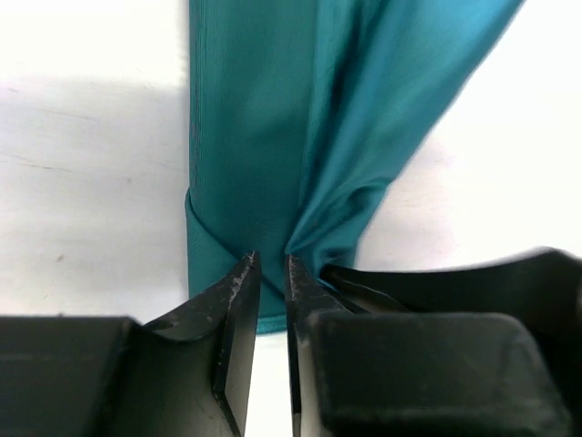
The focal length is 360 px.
please estimate depth for the plain teal soft-cloth napkin seen at (264, 137)
In inches, please. Use a full sentence.
Answer: The plain teal soft-cloth napkin seen at (264, 137) sits about 6 inches away.
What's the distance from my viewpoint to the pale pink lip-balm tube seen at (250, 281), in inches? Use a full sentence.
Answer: I don't see any pale pink lip-balm tube in this image.
